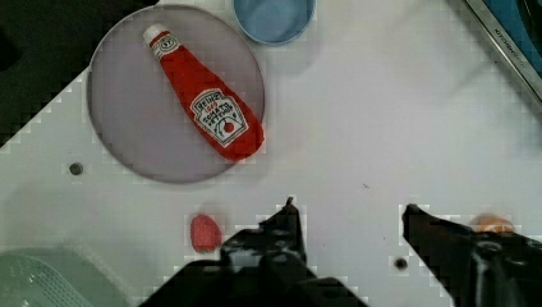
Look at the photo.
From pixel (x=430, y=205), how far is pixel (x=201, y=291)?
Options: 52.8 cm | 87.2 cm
52.8 cm
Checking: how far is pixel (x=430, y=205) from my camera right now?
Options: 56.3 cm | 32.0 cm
56.3 cm
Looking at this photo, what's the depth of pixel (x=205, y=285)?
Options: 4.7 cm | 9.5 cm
9.5 cm
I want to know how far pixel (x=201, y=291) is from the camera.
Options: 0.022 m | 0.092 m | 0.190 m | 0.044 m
0.092 m
